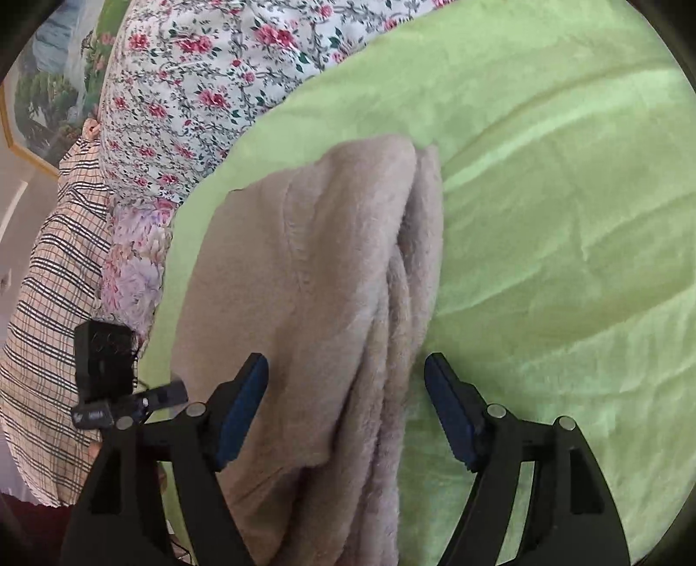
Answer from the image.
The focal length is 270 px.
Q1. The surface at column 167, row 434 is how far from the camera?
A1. Roughly 6.1 cm.

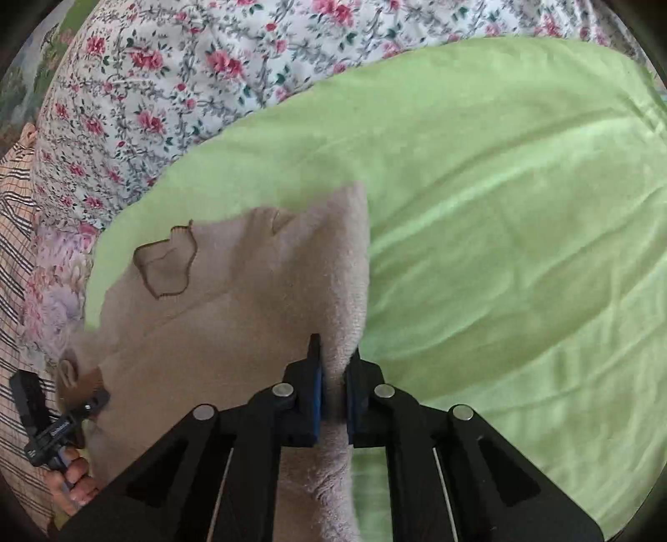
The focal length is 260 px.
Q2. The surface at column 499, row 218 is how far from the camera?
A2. Roughly 13.0 cm.

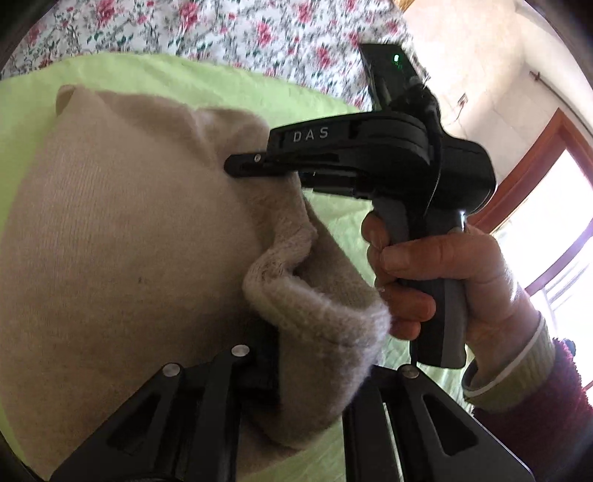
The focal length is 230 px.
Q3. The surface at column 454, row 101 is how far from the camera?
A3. Roughly 89.6 cm.

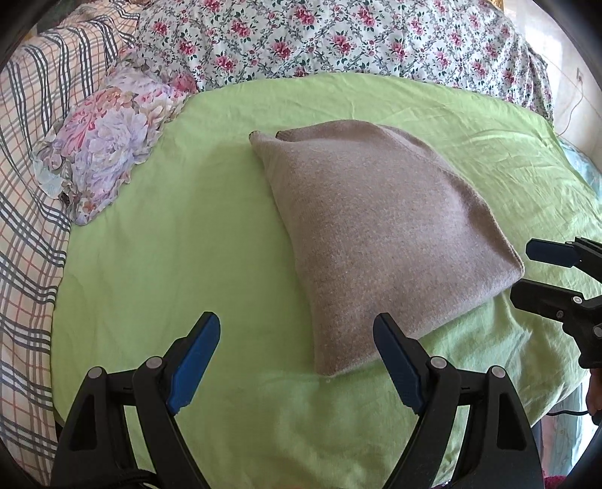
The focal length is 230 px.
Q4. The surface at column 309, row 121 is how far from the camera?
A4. Roughly 38.0 cm.

